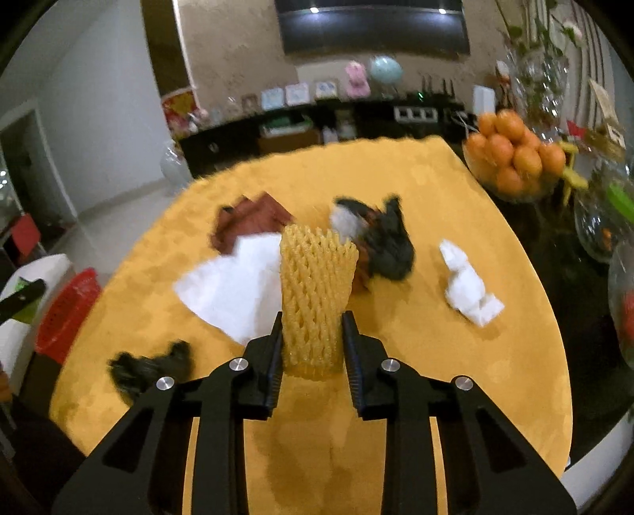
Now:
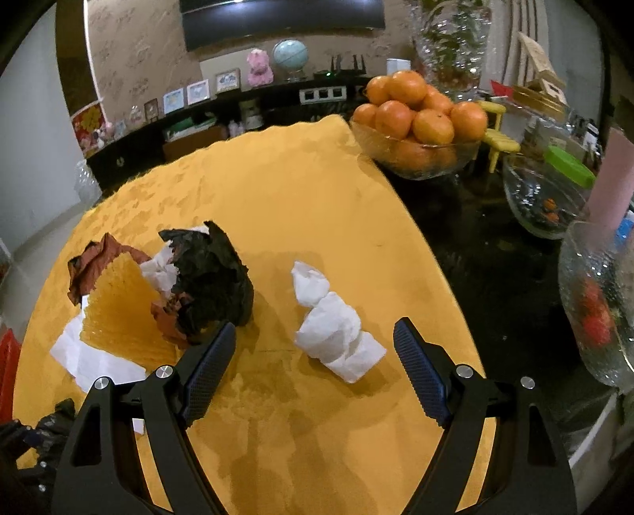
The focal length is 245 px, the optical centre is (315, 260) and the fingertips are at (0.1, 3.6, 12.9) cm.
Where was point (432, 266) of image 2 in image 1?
[529, 267]
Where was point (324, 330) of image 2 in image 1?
[464, 288]
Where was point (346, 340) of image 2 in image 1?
[478, 298]
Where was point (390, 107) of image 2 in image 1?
[497, 140]
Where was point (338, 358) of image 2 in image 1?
[473, 308]
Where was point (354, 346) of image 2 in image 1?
[483, 302]
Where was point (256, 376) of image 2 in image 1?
[412, 318]
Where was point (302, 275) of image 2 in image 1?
[448, 250]
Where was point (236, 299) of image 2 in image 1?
[406, 258]
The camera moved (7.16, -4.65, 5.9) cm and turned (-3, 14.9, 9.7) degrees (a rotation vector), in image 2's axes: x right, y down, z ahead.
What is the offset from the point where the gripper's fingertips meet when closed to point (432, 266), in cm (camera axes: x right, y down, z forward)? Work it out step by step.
Same point in image 1: (529, 267)
Lens distortion: too large to triangulate
Estimated depth ~ 17.5 cm
Right of the camera ~ 9.1 cm
Down from the camera ~ 0.5 cm
From the fingertips = (right, down, depth) - fingertips = (9.1, 0.5, 17.5) - (0.1, 3.6, 12.9) = (9.0, -3.1, 4.6) cm
Would the fingertips close on that exact spot? no
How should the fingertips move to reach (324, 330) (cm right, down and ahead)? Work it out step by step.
Same point in image 1: (464, 288)
Lens distortion: large, but it has little effect on this depth
Corrected for the turn = (464, 288) rotated by (3, -14.9, -9.7) degrees = (388, 255)
Parallax in y = 255 - 330 = -75 px
Pixels from centre = 255 - 260 = -5 px
Depth = (focal length * move down - pixels from centre * move ahead) / parallax = (245 * (-4.65) - (-5) * 5.9) / (-75) = (-1139.25 - (-29.5)) / (-75) = -1109.75 / (-75) = 14.8 cm
Right of the camera ~ 0.6 cm
Down from the camera ~ 4.4 cm
From the fingertips = (right, down, depth) - fingertips = (0.6, 4.4, 14.8) - (0.1, 3.6, 12.9) = (0.5, 0.8, 1.9) cm
Would the fingertips close on that exact spot? no
